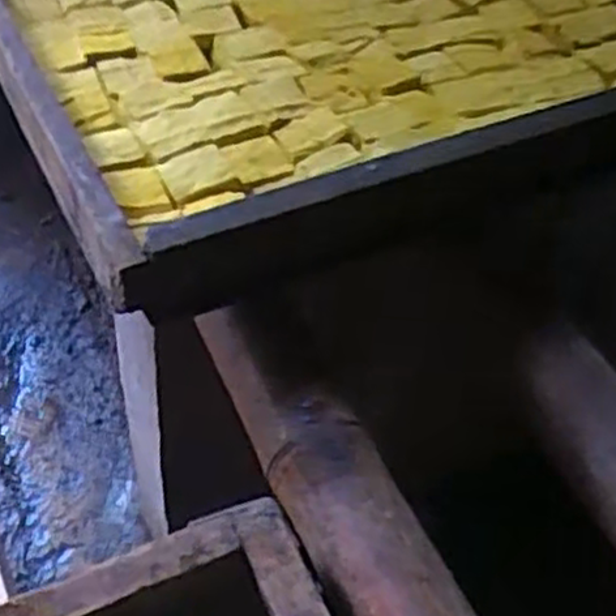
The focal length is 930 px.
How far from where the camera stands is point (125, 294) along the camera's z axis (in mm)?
547

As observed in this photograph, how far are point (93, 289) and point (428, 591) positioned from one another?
3.230 feet

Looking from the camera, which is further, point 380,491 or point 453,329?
point 453,329

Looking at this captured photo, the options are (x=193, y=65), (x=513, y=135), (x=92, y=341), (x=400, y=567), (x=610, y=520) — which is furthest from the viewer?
(x=92, y=341)

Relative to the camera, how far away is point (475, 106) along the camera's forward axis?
70.4 centimetres

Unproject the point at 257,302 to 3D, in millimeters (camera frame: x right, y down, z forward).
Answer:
(-33, -4, 605)

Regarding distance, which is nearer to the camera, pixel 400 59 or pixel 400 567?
pixel 400 567

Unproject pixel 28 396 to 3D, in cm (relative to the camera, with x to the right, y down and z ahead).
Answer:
(-38.9, 12.2, 127.8)

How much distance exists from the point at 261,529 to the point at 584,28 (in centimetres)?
55.1

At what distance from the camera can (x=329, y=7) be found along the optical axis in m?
0.799

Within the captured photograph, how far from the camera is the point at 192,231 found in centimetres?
53.8

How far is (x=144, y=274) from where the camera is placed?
0.529m

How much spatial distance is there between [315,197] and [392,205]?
53mm

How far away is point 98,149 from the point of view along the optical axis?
651mm

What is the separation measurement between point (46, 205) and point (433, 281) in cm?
88.6

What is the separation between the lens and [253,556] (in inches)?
18.81

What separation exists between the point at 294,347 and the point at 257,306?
0.060m

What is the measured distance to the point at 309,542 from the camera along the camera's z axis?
50.9 cm

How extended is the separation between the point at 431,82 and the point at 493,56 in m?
0.077

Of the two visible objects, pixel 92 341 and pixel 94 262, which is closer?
pixel 94 262

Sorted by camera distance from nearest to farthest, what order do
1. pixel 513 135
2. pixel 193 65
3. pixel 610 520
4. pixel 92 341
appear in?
pixel 610 520
pixel 513 135
pixel 193 65
pixel 92 341

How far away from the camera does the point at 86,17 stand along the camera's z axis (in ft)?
2.499

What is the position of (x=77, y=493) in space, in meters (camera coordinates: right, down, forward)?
(-0.293, 0.236, 1.168)
